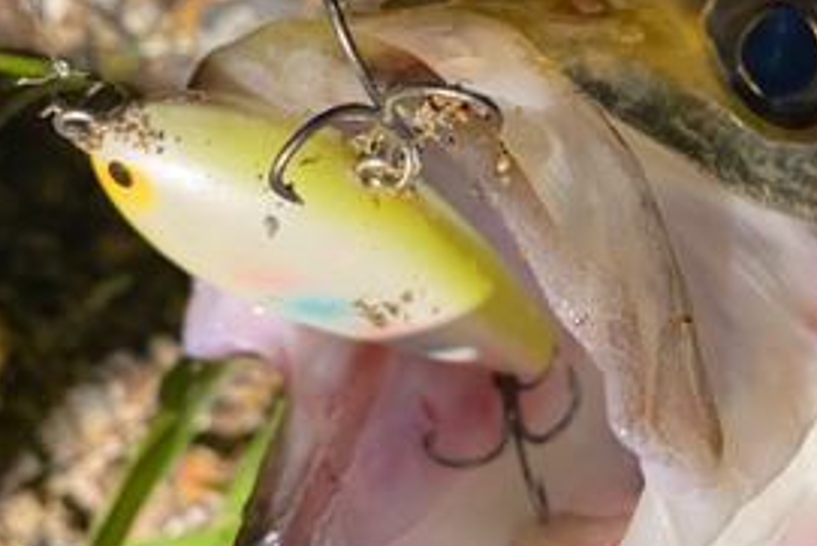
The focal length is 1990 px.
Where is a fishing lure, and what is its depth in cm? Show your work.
Location: (330, 221)
Opposite edges: (58, 64), (577, 384)
Size in pixels = √((577 − 58)² + (384 − 64)²) = 610 px
True size ≈ 5.9 cm
Distance = focal length × true size ÷ size in pixels = 1990 × 5.9 ÷ 610 = 19.2 cm
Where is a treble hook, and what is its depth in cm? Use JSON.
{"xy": [372, 116], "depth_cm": 18.2}
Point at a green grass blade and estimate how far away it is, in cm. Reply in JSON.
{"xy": [149, 466], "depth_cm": 28.9}
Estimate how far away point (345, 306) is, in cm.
20.1
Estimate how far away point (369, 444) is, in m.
0.217
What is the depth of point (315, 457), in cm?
21.3
